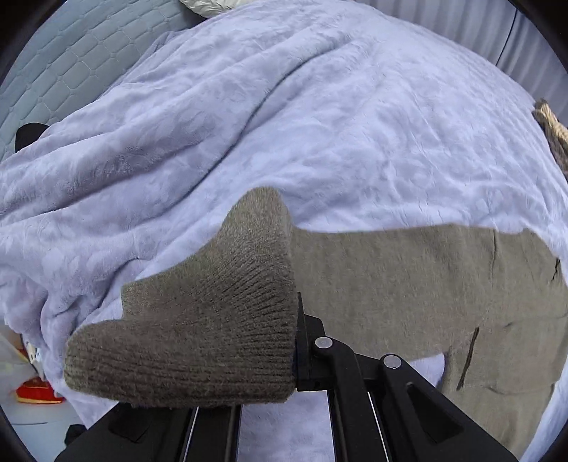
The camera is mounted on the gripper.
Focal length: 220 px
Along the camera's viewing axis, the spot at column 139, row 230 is 20.6 centimeters out.
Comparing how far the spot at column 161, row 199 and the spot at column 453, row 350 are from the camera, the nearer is the spot at column 453, row 350.
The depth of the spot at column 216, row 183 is 25.9 centimeters.
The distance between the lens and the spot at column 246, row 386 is 5.7 centimeters.
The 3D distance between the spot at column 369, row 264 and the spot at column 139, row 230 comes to 24.6 centimeters.
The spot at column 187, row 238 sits 19.9 centimeters from the camera.
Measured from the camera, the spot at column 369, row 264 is 20.0 centimeters away.
